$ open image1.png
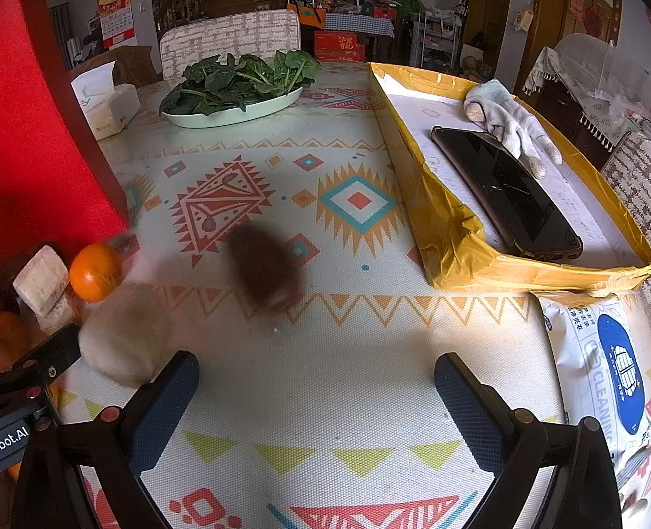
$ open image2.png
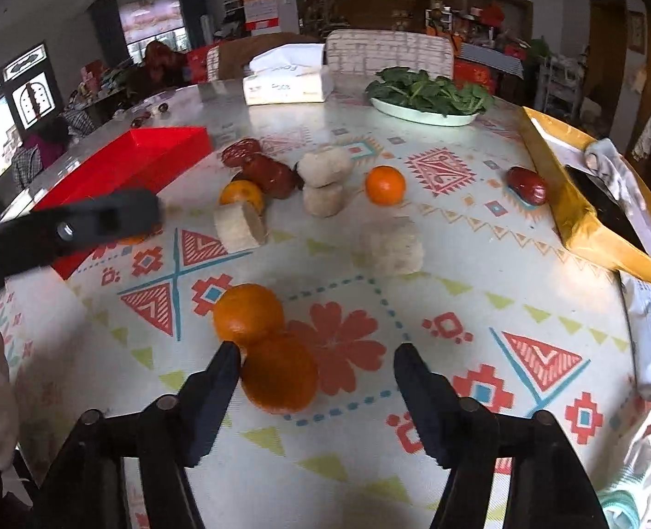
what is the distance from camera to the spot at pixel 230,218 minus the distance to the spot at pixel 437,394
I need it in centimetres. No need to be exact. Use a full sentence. Depth-wise, the spot at pixel 230,218 exceeds the spot at pixel 437,394 by 9 cm.
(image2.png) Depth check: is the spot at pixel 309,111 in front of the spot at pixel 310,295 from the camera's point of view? No.
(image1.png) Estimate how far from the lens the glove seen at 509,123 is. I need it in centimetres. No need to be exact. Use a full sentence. The distance from the camera to the glove seen at 509,123 comes out to 22 cm.
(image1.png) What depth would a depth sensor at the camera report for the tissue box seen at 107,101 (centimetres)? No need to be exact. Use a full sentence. The estimated depth of the tissue box seen at 107,101 from the camera is 23 cm.
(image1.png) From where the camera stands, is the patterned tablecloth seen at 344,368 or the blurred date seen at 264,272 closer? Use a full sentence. Of the patterned tablecloth seen at 344,368 and the blurred date seen at 264,272, the camera is closer to the patterned tablecloth.
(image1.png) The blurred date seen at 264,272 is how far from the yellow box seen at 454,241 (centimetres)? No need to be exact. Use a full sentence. The yellow box seen at 454,241 and the blurred date seen at 264,272 are 9 cm apart.
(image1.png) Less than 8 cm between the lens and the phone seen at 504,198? No.
